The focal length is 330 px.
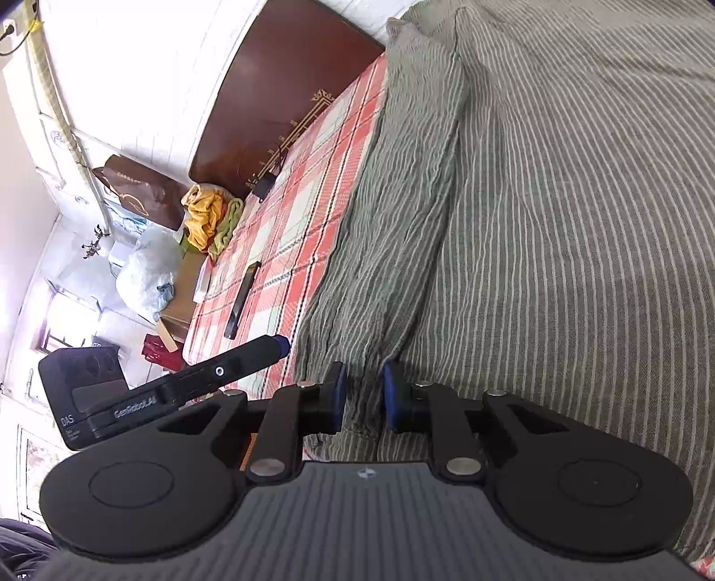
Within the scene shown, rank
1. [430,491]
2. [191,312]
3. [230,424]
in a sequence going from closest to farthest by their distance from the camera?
[430,491]
[230,424]
[191,312]

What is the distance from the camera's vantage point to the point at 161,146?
2.948ft

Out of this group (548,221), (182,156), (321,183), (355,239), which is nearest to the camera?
(548,221)

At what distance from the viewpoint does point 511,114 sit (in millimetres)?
156

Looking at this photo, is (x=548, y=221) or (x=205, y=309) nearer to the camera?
(x=548, y=221)

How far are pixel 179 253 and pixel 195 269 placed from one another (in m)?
0.150

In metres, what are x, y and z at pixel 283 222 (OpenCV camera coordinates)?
(-0.130, -0.105, 0.520)

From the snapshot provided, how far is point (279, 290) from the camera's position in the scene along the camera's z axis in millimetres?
398

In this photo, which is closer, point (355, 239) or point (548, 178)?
point (548, 178)

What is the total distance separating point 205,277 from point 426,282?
111.6cm

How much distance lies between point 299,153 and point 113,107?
0.725 metres

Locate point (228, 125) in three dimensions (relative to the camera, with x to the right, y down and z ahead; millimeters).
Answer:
(-361, -430, 759)

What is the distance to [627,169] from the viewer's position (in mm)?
91

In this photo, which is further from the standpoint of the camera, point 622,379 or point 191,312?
point 191,312

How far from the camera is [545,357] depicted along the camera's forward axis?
0.104 meters

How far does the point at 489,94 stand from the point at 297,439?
214mm

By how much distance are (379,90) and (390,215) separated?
0.295 m

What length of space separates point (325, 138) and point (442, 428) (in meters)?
0.534

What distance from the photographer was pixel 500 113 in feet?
0.542

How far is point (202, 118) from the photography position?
29.82 inches

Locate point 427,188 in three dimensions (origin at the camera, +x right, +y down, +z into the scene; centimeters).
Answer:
(3.6, -5.7, 18.5)

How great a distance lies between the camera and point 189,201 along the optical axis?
1.019m

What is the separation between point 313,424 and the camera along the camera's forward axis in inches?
3.39
